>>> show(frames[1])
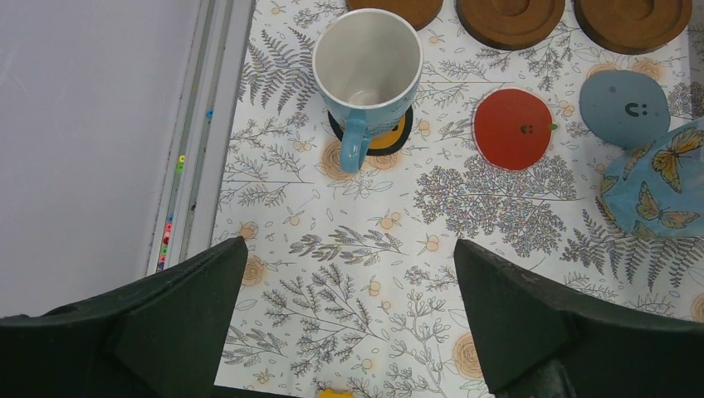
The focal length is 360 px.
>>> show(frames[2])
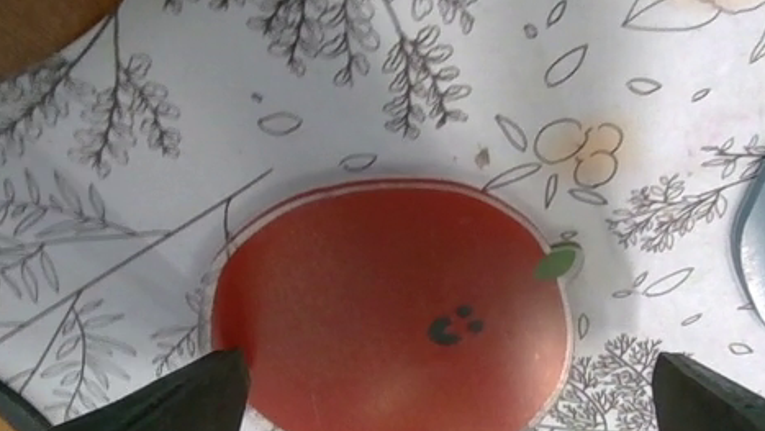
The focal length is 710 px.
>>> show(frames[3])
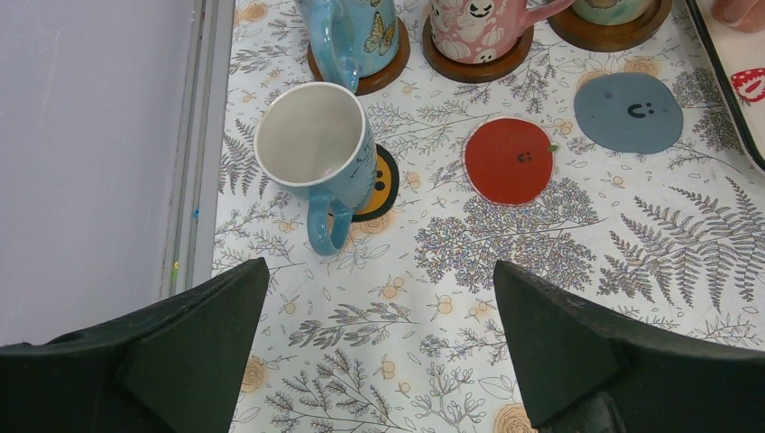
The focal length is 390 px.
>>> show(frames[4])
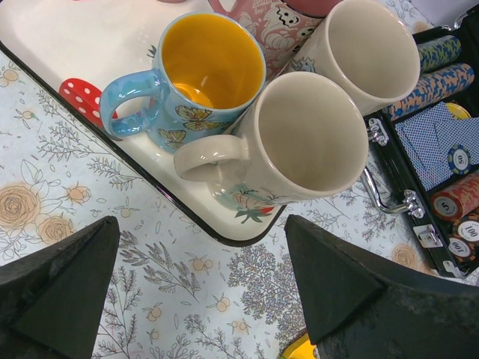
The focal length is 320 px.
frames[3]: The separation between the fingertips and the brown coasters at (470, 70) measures 29.0 cm.
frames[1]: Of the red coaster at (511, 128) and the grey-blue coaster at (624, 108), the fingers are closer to the red coaster.
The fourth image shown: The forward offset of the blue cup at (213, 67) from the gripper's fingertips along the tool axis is 19.8 cm.
